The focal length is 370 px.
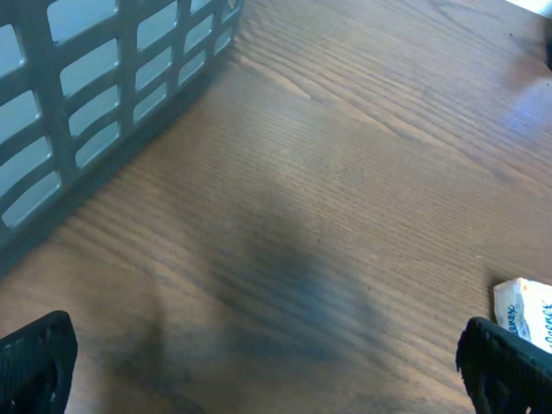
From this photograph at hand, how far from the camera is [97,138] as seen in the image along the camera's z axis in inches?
6.59

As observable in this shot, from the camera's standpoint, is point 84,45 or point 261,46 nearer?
point 84,45

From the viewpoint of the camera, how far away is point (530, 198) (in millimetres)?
294

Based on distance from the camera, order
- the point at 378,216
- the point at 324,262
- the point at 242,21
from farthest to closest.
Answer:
1. the point at 242,21
2. the point at 378,216
3. the point at 324,262

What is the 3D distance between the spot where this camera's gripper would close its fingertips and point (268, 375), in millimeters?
97

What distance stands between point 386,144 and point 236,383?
0.657 ft

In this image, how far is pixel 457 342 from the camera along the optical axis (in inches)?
3.66

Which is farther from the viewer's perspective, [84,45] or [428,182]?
[428,182]

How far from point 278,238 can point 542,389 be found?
0.161 meters

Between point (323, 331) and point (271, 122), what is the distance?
148 mm

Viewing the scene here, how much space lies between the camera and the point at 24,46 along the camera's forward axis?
0.100m

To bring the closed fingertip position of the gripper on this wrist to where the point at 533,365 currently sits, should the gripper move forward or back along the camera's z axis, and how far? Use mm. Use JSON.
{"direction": "back", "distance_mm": 25}

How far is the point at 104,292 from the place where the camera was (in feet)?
0.594

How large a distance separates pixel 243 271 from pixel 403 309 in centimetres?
9.5

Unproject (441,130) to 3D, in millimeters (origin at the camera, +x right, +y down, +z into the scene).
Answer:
(138, -64, 311)

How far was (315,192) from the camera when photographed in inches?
9.65

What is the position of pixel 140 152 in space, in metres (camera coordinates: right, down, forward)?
(-0.082, -0.033, 0.227)

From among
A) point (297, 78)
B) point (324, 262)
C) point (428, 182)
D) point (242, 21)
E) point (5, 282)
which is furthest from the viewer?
point (242, 21)

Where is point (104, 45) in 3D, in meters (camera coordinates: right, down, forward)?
(-0.064, -0.060, 0.137)

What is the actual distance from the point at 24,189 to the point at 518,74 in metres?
0.454

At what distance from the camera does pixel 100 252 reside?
19.1cm

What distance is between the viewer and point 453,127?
0.317 m

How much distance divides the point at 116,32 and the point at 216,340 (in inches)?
5.52

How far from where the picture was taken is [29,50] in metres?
0.103

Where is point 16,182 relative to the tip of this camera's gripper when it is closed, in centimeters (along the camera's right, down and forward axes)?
(-9.1, -4.3, 3.6)

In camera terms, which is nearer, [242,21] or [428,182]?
[428,182]

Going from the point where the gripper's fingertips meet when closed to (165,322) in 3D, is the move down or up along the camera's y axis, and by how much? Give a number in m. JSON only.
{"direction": "down", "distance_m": 0.022}
